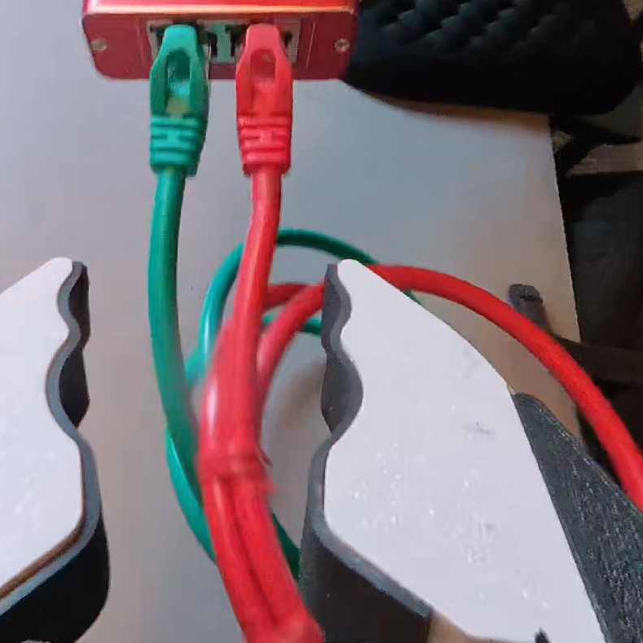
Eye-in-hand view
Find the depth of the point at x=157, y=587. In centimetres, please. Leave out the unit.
19.4
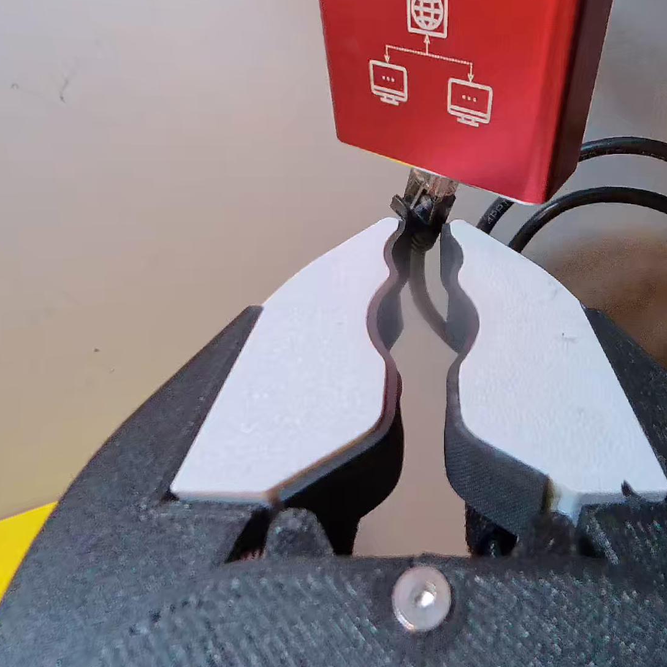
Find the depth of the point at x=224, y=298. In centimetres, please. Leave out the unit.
24.5
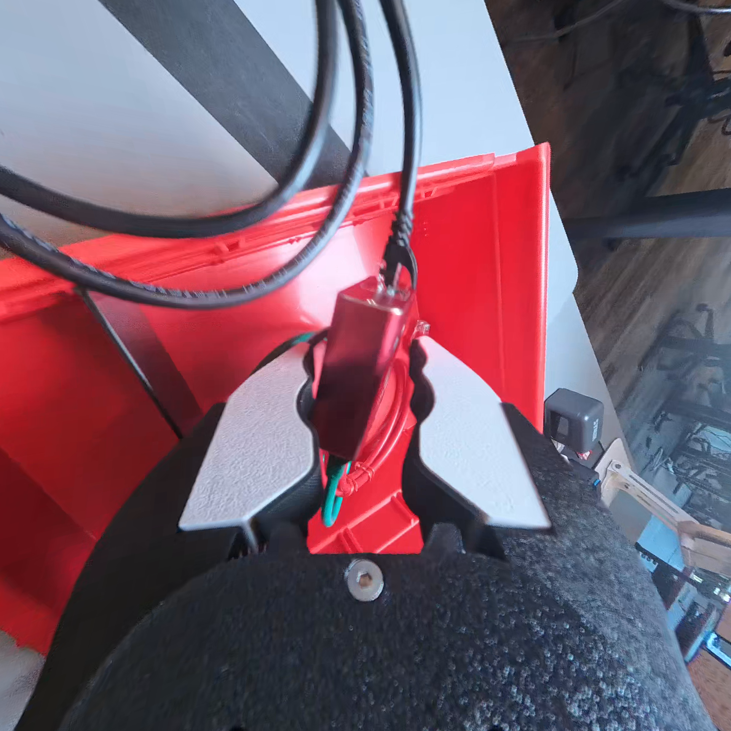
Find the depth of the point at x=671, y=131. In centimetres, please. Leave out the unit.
143.1
